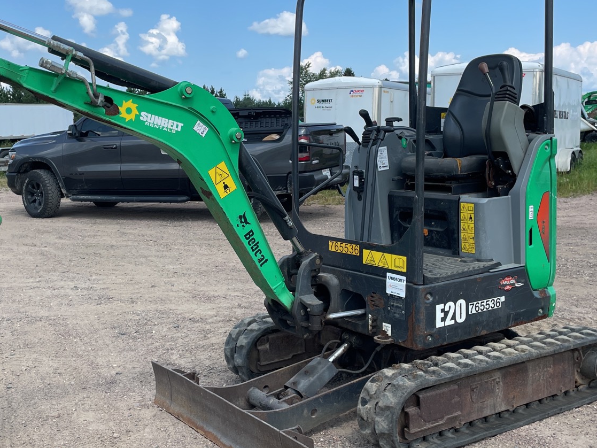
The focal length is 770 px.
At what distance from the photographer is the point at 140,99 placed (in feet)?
12.5

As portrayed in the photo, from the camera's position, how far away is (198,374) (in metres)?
5.23

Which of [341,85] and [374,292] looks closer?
[374,292]

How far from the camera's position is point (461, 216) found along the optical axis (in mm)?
4853

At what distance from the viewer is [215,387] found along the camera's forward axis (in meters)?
4.83

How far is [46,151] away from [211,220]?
10.7 feet

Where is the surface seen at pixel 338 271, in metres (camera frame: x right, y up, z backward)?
(0.24, -0.28, -4.67)

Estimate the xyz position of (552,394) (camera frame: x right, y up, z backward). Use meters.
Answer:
(1.58, -1.06, -4.95)

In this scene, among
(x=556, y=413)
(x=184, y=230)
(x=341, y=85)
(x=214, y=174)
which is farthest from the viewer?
(x=341, y=85)

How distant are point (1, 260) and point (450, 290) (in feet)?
22.3

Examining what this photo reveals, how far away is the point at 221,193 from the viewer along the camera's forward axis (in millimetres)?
4127

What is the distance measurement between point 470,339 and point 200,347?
212 centimetres

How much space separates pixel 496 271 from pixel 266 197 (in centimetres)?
144

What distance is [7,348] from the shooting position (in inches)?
236

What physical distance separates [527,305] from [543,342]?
0.25 metres

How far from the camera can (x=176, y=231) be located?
1176cm

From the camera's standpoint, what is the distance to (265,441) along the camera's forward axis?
13.0 ft

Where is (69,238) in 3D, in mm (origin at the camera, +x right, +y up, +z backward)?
(-3359, -217, -11076)

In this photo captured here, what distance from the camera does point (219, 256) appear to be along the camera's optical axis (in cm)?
975

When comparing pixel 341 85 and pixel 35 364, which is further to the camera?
pixel 341 85

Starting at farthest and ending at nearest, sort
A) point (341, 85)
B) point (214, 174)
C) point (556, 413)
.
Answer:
point (341, 85) > point (556, 413) > point (214, 174)

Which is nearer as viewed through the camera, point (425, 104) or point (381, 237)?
point (425, 104)

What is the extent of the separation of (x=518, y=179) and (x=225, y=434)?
7.69ft
